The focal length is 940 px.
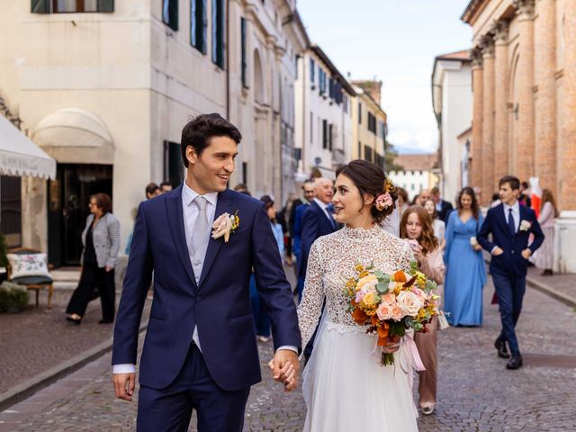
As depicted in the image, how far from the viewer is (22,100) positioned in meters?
18.8

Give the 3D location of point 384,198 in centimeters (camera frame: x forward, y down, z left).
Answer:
(519, -10, -54)

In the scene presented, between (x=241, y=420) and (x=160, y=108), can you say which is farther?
(x=160, y=108)

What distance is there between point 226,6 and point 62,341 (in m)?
17.3

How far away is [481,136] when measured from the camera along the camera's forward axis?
42.9 metres

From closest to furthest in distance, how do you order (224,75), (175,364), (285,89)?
1. (175,364)
2. (224,75)
3. (285,89)

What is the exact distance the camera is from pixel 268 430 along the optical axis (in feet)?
22.8

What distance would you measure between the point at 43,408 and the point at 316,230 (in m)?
2.99

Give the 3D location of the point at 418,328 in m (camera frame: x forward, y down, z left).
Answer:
(4.72, 0.57, -0.66)

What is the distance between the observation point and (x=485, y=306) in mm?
15789

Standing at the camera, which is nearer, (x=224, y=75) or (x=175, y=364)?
(x=175, y=364)

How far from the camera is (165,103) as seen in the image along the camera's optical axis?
778 inches

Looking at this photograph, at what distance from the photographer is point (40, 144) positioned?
18.0m

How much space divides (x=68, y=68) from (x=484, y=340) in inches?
423

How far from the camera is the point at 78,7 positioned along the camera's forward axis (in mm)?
18562

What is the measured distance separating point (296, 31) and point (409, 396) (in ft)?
131

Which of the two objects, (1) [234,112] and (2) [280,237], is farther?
(1) [234,112]

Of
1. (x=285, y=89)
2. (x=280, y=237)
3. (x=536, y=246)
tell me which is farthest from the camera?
(x=285, y=89)

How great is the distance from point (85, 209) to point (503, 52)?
71.0 ft

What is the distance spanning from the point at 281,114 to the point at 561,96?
15103 millimetres

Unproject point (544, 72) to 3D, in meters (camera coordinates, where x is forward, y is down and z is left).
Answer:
(26.80, -4.11, -7.36)

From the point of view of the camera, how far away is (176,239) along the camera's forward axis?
4066mm

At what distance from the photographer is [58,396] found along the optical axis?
8383mm
